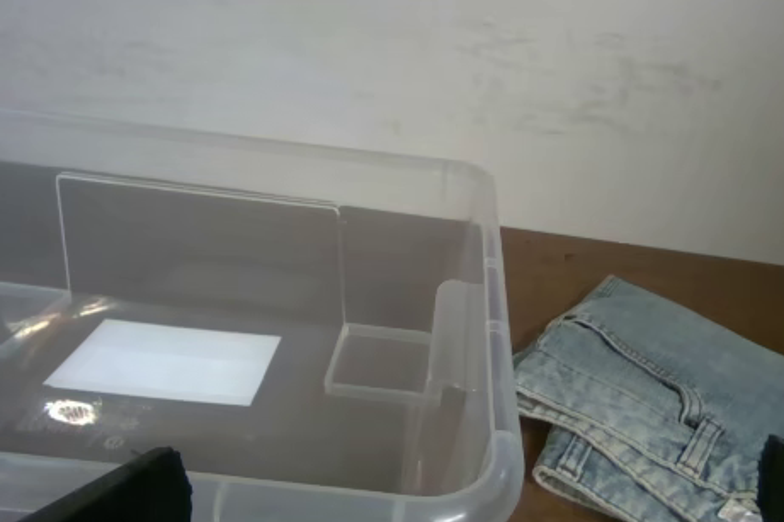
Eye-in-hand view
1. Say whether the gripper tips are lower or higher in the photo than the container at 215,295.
Lower
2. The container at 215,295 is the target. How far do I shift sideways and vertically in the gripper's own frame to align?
176 millimeters left, then 111 millimeters down
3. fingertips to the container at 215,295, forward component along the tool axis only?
291 millimeters
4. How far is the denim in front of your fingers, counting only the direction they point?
215 millimeters
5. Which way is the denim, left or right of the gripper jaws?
Right
